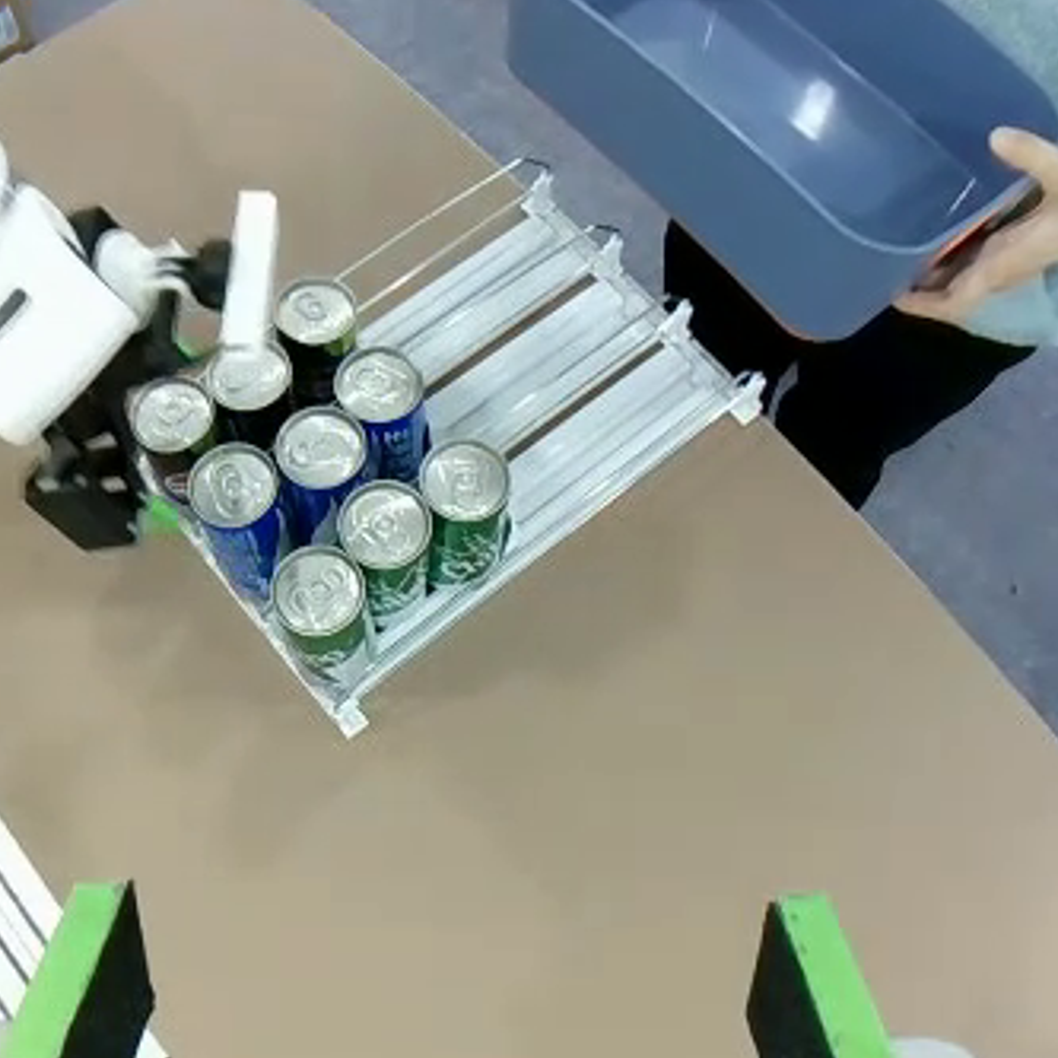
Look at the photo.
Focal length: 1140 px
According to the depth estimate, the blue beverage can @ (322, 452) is 64.1 cm from the camera.
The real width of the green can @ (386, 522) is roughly 4.4 cm.
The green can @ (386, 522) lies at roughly 62.9 cm from the camera.
